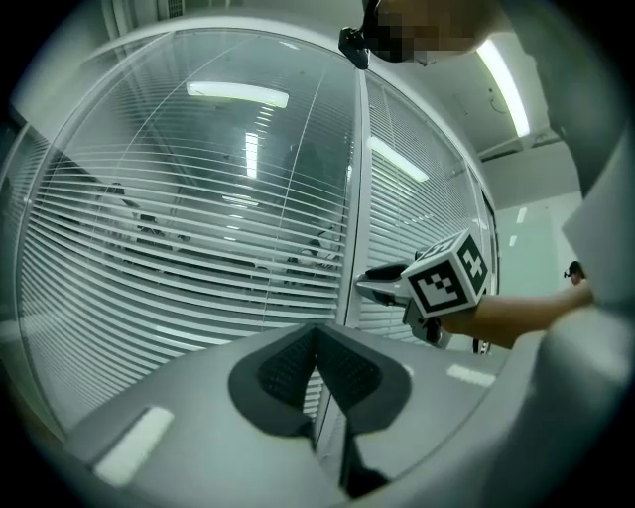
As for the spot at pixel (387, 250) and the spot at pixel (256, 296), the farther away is the spot at pixel (387, 250).
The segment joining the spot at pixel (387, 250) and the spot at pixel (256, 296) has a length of 0.33 m.
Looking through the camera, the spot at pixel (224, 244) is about 0.24 m away.
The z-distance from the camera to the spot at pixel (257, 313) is 0.24 m.
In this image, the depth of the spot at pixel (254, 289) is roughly 0.25 m.
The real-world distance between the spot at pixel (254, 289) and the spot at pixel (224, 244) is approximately 0.09 m.
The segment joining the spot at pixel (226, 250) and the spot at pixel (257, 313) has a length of 0.12 m.
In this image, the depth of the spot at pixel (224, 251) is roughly 0.23 m.
